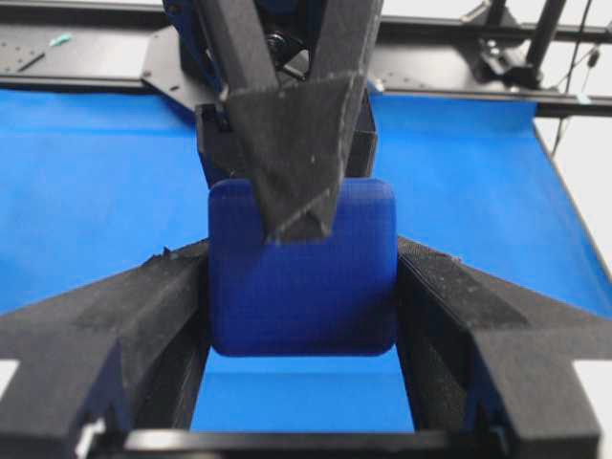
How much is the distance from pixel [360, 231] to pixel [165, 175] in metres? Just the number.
0.450
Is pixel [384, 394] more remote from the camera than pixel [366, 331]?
yes
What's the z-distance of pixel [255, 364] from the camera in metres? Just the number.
0.439
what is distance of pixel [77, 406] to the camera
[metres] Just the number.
0.075
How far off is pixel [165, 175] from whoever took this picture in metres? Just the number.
0.568
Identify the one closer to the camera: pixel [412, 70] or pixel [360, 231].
pixel [360, 231]
